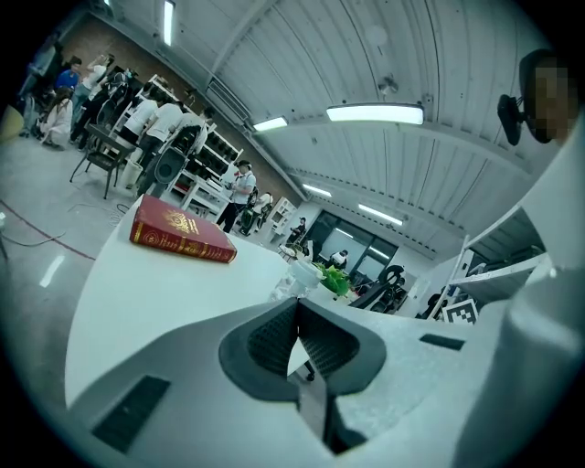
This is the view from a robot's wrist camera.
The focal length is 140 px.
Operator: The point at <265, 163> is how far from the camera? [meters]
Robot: 4.459 meters.
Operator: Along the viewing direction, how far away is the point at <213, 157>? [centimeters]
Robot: 296.5 centimeters.
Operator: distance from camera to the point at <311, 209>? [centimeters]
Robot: 515.1 centimeters.
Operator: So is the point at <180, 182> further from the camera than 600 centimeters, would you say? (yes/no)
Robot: No.
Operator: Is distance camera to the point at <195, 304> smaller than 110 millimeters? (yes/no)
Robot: No.
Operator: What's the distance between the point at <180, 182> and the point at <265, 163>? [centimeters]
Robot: 274.9 centimeters.
